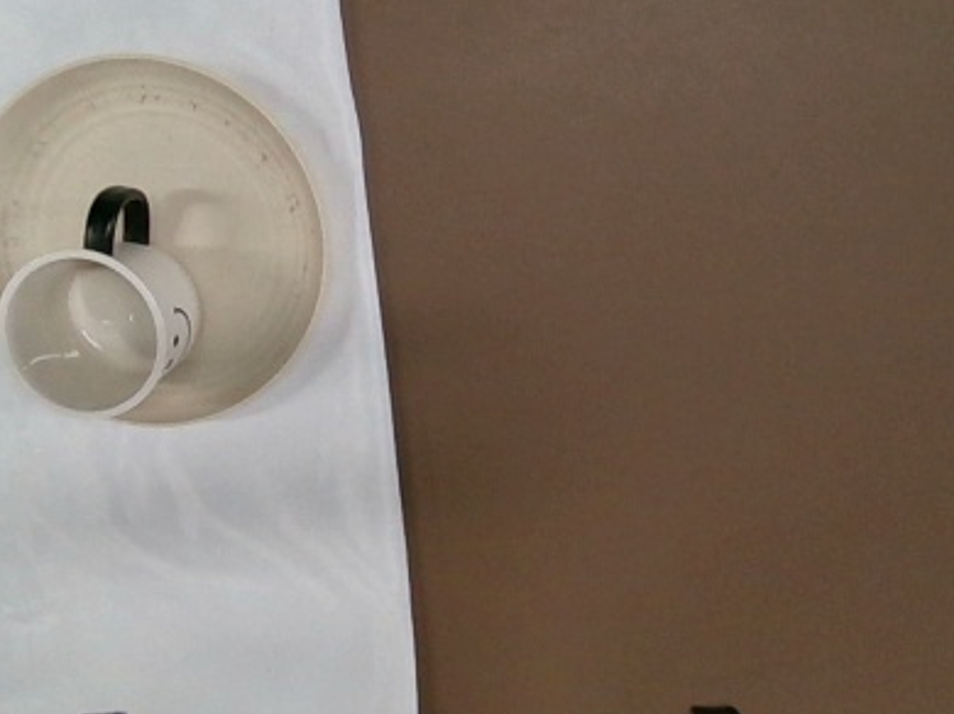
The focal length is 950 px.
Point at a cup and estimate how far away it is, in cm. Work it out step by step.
Location: (94, 319)
Edge pixels: (28, 386), (166, 253)
Apparent span = sqrt((166 - 28)^2 + (386 - 253)^2) = 192 px
Physical span: about 11.0 cm
Depth = focal length * physical span / apparent span = 950 * 11.0 / 192 = 54.4 cm
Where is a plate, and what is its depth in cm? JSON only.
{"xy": [150, 123], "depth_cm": 57.7}
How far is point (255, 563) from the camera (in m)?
0.646
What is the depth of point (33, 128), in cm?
57.5
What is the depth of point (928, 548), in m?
0.636
